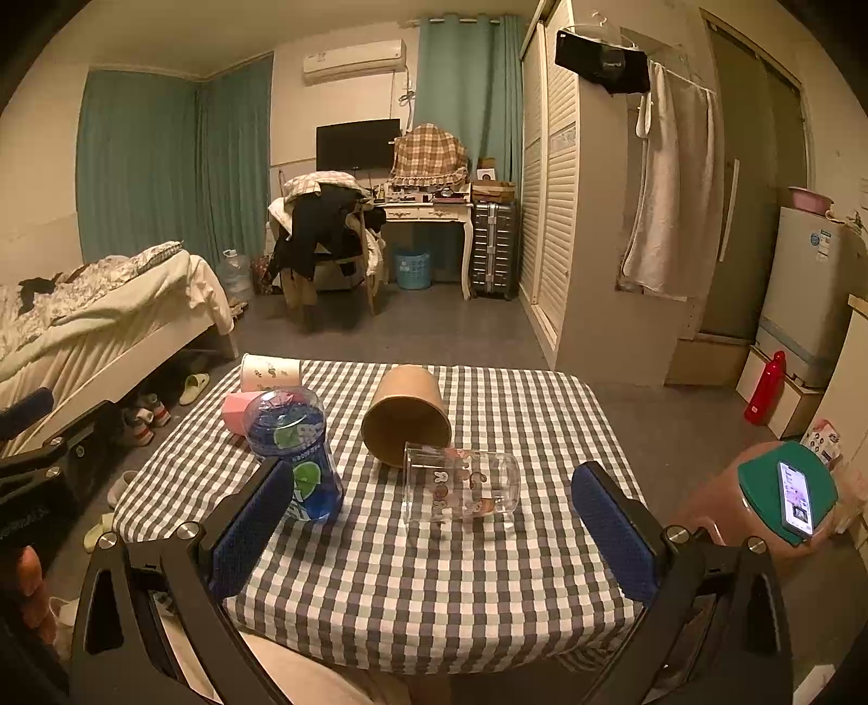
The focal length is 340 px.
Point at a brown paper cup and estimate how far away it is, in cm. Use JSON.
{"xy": [406, 415], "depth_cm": 35.9}
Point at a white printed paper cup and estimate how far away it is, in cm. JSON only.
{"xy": [270, 373], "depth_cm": 40.3}
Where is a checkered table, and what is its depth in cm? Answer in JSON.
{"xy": [434, 597], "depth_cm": 21.1}
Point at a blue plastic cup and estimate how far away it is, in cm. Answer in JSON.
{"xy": [293, 453], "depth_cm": 23.6}
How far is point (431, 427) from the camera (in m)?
0.343
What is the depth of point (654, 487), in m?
0.888
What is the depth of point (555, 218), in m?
1.586
